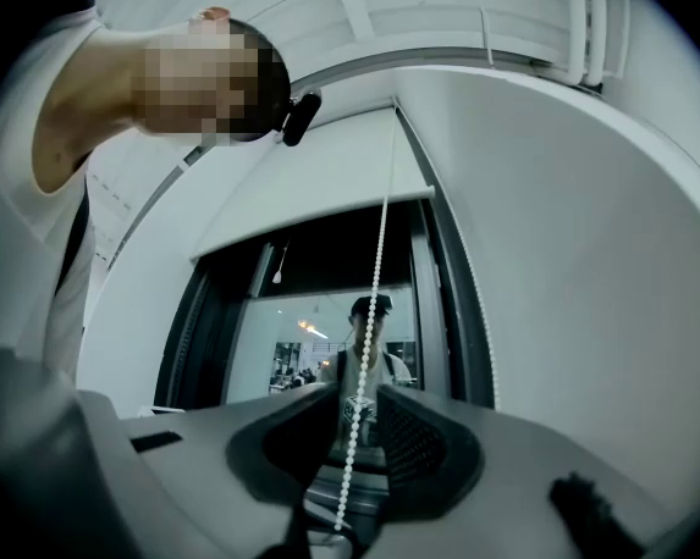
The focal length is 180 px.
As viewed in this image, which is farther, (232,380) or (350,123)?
(350,123)

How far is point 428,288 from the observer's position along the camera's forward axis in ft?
0.928

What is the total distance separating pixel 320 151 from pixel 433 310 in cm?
66.2

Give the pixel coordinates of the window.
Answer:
[321,333]

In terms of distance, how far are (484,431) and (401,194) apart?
375 millimetres

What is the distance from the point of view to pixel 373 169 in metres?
0.428

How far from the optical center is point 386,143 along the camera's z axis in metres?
0.500

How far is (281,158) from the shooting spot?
0.724 meters

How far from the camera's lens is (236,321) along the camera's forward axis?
613mm

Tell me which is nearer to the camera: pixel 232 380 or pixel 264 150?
pixel 232 380

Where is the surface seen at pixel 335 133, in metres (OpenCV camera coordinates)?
(-0.070, -0.643, 0.701)

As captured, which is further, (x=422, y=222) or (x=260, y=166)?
(x=260, y=166)

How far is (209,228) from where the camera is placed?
582 mm

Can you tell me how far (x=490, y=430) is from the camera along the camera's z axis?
4.0cm

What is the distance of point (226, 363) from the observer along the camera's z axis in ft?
1.777

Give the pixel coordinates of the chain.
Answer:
(375, 283)

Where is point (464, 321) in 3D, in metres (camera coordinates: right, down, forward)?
(0.151, 0.054, 0.213)

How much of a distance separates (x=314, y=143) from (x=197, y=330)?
0.833 meters

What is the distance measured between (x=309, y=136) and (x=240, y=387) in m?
1.133
